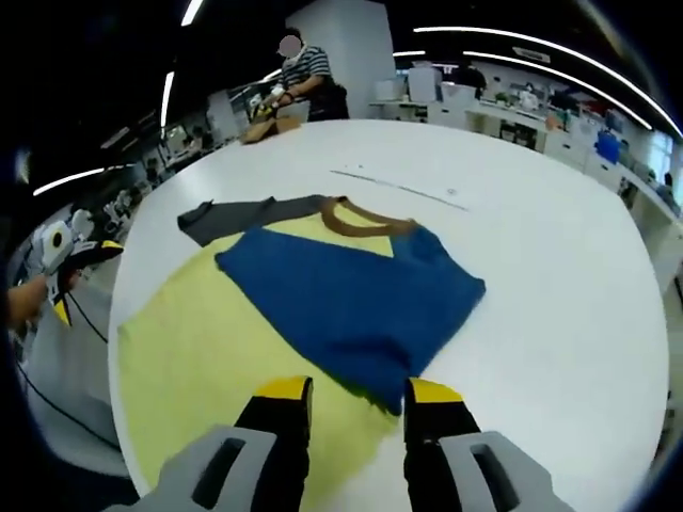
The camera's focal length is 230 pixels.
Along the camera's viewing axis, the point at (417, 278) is 20.5 centimetres out.
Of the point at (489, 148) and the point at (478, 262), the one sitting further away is the point at (489, 148).
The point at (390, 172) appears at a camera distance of 39.8 centimetres.
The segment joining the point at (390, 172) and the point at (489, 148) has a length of 36.2 centimetres.
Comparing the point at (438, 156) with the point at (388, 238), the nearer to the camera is the point at (388, 238).
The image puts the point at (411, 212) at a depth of 29.5 centimetres.
